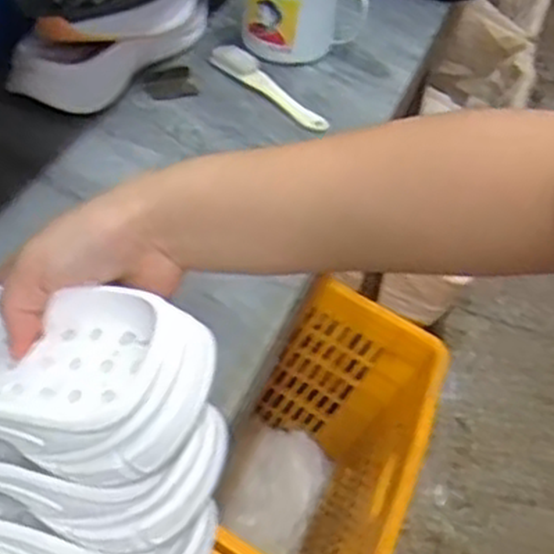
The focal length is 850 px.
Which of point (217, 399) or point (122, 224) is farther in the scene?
point (217, 399)

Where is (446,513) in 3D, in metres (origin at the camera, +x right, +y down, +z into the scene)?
(0.306, 0.426, 1.591)

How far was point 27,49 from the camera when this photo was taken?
29.76 inches

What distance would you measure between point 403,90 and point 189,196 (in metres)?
0.552

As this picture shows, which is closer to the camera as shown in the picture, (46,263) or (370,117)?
(46,263)

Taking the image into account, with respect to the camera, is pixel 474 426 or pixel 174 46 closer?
pixel 174 46

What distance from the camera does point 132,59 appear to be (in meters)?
0.776

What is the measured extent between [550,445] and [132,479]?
154.6 centimetres

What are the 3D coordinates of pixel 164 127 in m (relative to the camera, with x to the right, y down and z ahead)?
(-0.107, -0.142, 0.788)

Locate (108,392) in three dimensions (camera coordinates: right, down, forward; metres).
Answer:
(-0.077, 0.053, 0.389)

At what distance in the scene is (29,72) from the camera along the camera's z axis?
2.478 ft

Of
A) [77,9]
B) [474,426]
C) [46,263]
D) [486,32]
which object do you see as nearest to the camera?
[46,263]

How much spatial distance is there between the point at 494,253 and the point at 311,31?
1.800 ft

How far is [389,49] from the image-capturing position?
96.6 cm

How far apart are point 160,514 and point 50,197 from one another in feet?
1.182

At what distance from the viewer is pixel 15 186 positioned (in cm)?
69.7

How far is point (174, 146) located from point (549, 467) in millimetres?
1245

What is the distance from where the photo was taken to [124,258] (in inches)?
16.14

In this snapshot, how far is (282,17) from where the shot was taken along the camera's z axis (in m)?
0.860

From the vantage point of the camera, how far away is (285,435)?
58.02 inches

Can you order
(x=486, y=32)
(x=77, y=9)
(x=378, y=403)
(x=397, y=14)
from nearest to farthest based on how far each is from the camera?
(x=77, y=9)
(x=397, y=14)
(x=378, y=403)
(x=486, y=32)

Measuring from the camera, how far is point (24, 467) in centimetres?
40.6

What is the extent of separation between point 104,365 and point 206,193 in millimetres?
95
